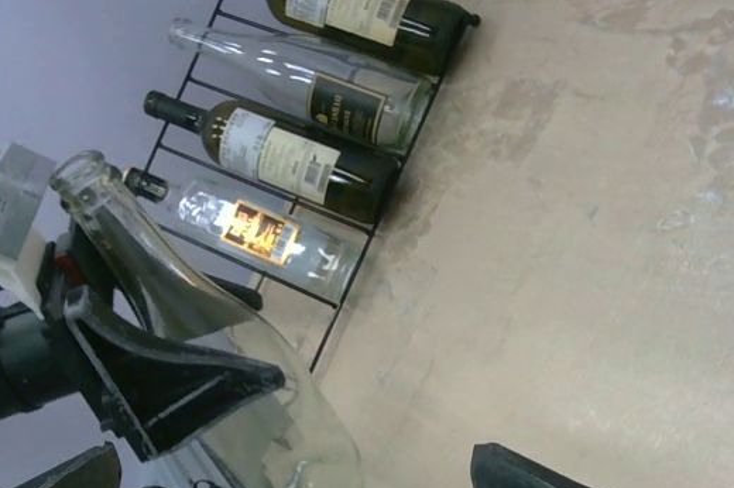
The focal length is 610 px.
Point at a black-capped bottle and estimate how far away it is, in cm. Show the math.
Location: (261, 144)
Edge pixels: (254, 180), (280, 113)
Size in the image = sqrt((280 - 254)^2 + (180 - 113)^2) = 72 px
Actual size ≈ 7.6 cm
Distance = focal length * actual size / size in the image = 610 * 7.6 / 72 = 64.4 cm
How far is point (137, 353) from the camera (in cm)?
28.8
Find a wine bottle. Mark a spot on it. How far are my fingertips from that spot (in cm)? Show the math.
Where the fingertips would meet: pixel (294, 450), depth ≈ 14.6 cm
Wine bottle: pixel (336, 88), depth ≈ 61.3 cm
Ahead = object depth - fingertip depth = 61.3 - 14.6 = 46.7 cm
Right of the fingertips ≈ 3.5 cm
Down from the fingertips ≈ -24.8 cm
Straight-line distance = sqrt(ahead^2 + right^2 + down^2) = sqrt(46.7^2 + 3.5^2 + (-24.8)^2) = 53.0 cm
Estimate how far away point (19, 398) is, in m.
0.318
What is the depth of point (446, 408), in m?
0.508
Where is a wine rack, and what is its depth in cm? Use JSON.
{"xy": [195, 81], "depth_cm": 71.2}
